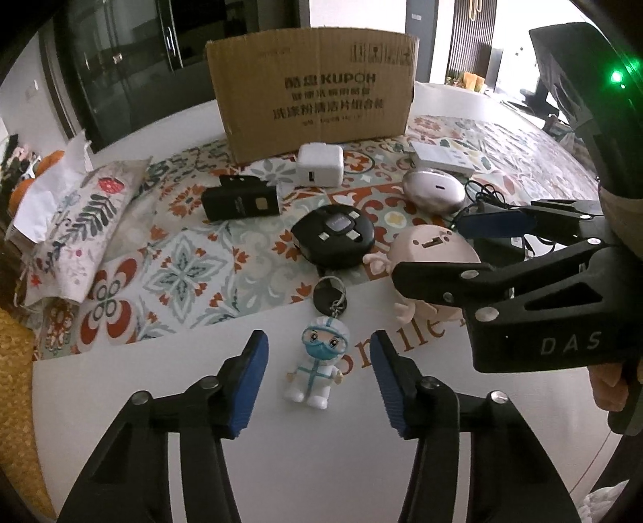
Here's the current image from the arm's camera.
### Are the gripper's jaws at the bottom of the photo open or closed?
The jaws are open, with a clear gap between them.

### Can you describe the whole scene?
A black gripper with blue-tipped jaws reaches over a table with a patterned covering, towards a keychain with a small white and blue figure. Other small items, including a white case, a black key fob and a pink figure, sit nearby, with a cardboard box behind them. A second black device marked DAS is on the right, with someone's fingers visible beside it.

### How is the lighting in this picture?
Bright enough to see the objects clearly

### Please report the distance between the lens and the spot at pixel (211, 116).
approximately 38.6 centimetres

